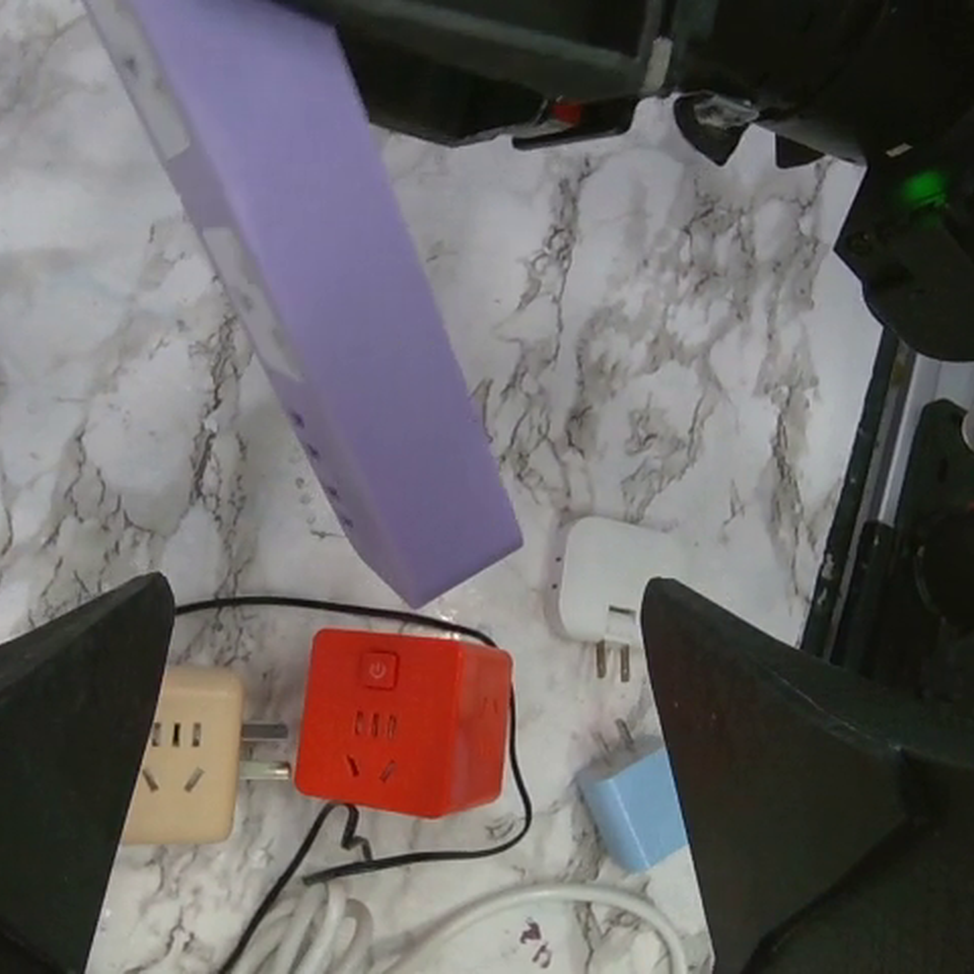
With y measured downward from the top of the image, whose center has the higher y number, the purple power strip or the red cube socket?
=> the red cube socket
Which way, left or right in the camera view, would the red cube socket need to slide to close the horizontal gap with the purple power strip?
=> left
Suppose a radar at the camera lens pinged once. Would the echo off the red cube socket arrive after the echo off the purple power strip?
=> yes
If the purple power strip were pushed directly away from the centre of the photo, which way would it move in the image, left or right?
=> left
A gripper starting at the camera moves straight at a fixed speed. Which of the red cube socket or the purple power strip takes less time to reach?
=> the purple power strip
